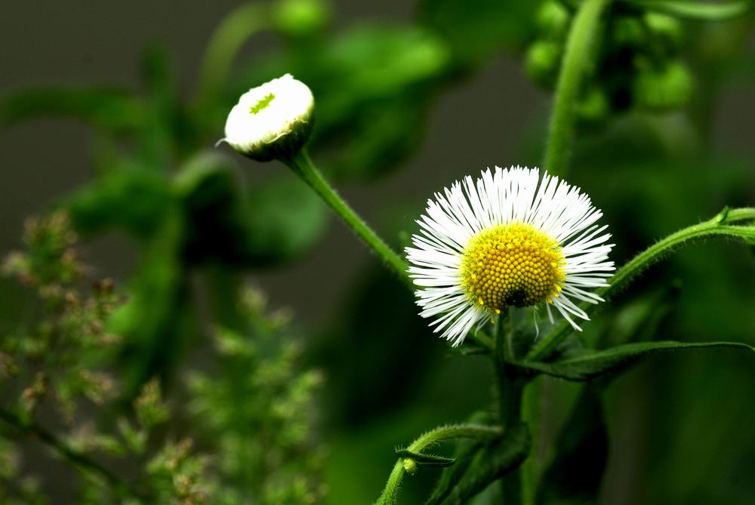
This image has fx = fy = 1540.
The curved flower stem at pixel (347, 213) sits 155 mm from the camera.
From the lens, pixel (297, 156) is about 157 mm away.
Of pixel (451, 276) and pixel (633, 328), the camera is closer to pixel (451, 276).
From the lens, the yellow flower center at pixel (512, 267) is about 143 mm away.
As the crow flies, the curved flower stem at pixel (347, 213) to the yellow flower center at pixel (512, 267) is 20 mm.
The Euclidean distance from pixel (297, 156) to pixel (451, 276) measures 23 mm.
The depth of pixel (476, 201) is 144 mm.
